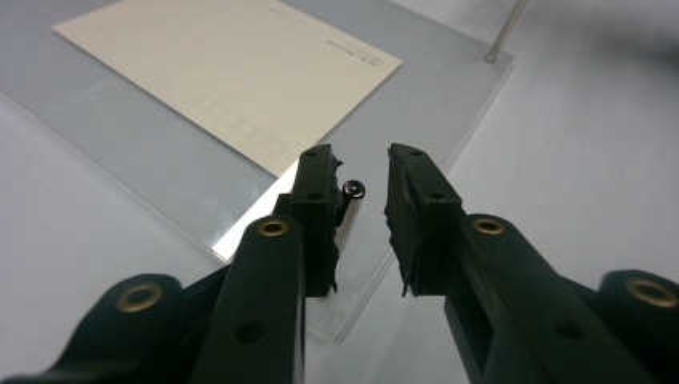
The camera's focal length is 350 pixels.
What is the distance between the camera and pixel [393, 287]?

14.9 centimetres.

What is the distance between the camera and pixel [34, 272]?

13.2 centimetres.

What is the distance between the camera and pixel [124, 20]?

23.7 centimetres.

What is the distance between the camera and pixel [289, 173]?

17.8 centimetres.

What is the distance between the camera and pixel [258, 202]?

16.5 centimetres.

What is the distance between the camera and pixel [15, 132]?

17.0 centimetres.

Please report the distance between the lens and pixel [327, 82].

22.6 centimetres.

